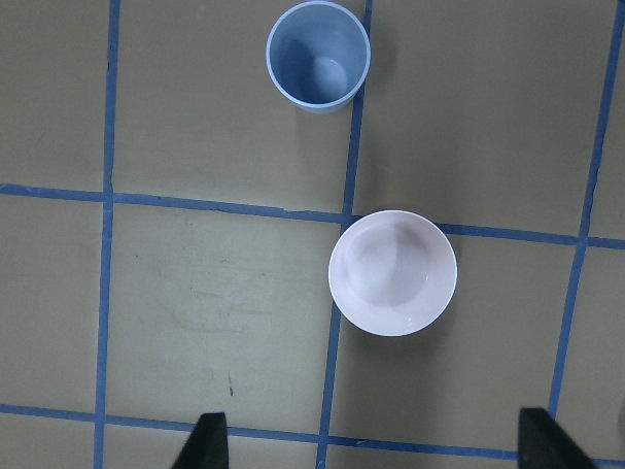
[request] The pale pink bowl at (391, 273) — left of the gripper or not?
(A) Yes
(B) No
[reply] (B) No
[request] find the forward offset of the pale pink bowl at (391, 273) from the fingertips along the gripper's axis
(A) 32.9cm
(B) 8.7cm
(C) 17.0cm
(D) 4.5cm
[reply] (A) 32.9cm
